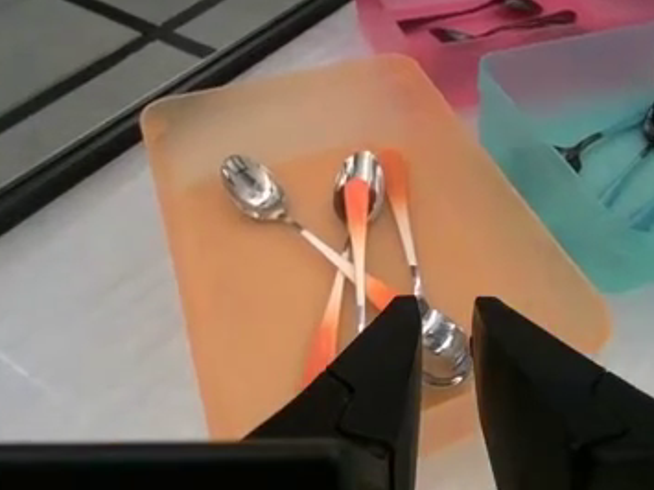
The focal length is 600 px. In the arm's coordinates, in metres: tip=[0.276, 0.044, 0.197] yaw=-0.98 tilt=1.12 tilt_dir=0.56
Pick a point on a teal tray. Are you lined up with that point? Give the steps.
Teal tray: at (566, 85)
Spot straight below the gripper: below the picture
Gap right in the picture ≈ 0.135 m
Gap up in the picture ≈ 0.337 m
Picture right, in the arm's axes = (cos(yaw), sin(yaw)) = (cos(-0.98), sin(-0.98)) = (0.557, -0.830)
Picture up, in the arm's axes = (-sin(yaw), cos(yaw)) = (0.830, 0.557)
Move = gap right × picture right + gap up × picture up = 0.135 × (0.557, -0.830) + 0.337 × (0.830, 0.557) = (0.355, 0.076) m
Goal = tip + move = (0.276, 0.044) + (0.355, 0.076) = (0.631, 0.120) m
Distance to move = √(0.355² + 0.076²) = 0.363 m
Lined up (within 0.02 m)? 0.363 ≥ 0.02, so no
